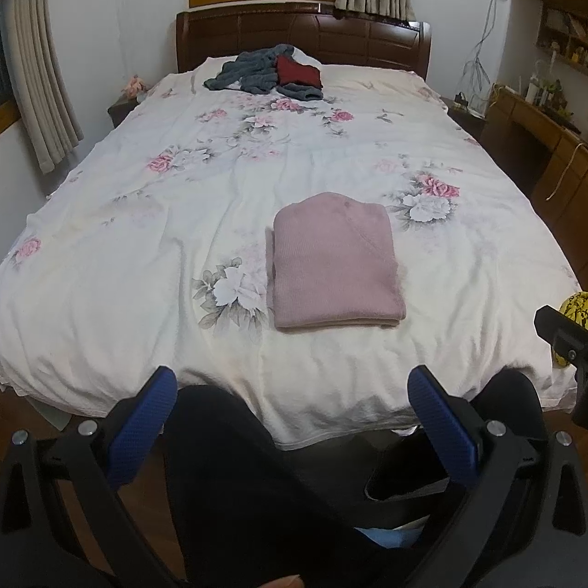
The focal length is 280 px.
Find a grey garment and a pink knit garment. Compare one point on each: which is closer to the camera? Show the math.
Grey garment: at (299, 92), depth ≈ 109.5 cm
Pink knit garment: at (335, 265), depth ≈ 47.6 cm
Compare the depths: 47.6 < 109.5
Answer: pink knit garment
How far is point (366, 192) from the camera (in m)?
0.689
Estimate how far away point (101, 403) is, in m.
0.394
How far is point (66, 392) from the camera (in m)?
0.389
